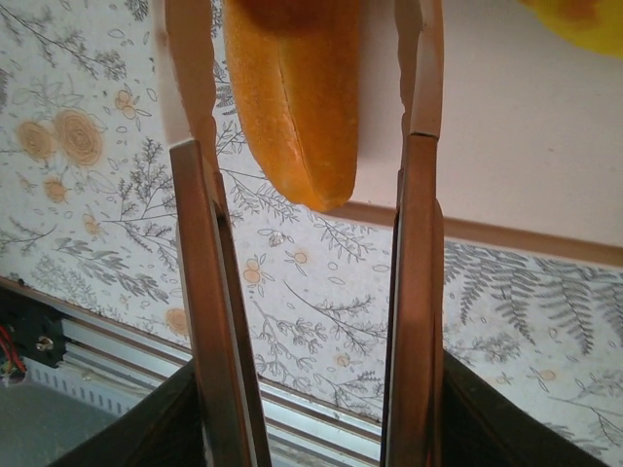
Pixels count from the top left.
What horizontal-and-vertical displacement aligns the gripper with the bread at pixel x=290, y=49, in inches?
Slide 0.4 inches left and 2.8 inches up.
Quick one: depth of the bread at pixel x=290, y=49, in inches?
About 5.4 inches from the camera.
